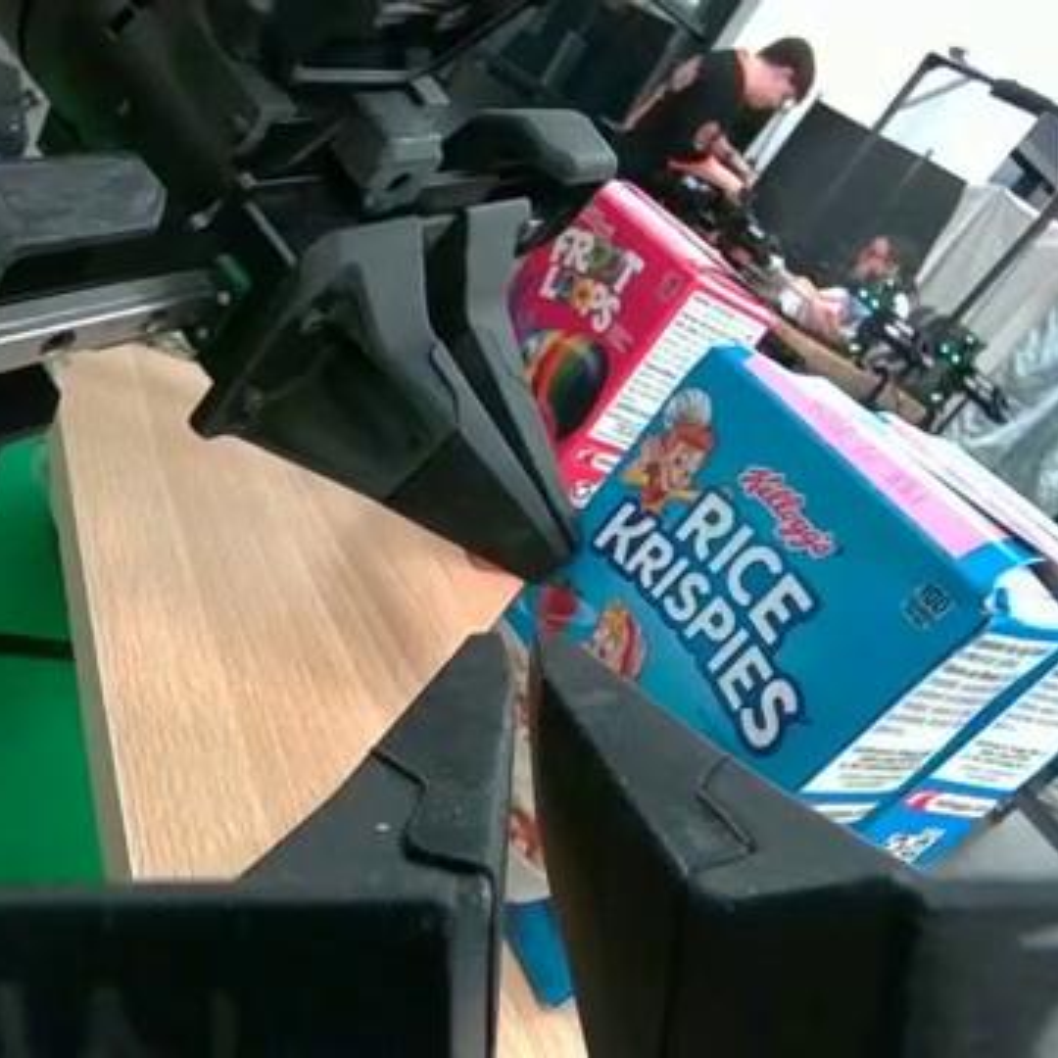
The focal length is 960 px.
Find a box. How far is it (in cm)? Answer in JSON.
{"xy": [789, 583], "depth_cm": 16.7}
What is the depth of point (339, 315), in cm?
18.3
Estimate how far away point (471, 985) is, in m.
0.040
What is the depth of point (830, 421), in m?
0.171
